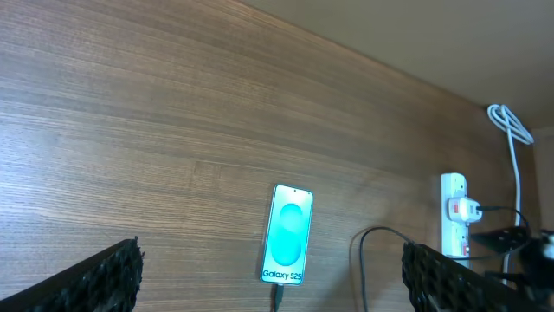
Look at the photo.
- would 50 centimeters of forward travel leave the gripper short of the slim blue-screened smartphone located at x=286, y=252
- no
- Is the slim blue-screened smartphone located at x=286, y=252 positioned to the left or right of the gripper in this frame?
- right
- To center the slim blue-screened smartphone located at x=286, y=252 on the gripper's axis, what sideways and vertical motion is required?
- 1.3 centimeters to the right; 24.7 centimeters down
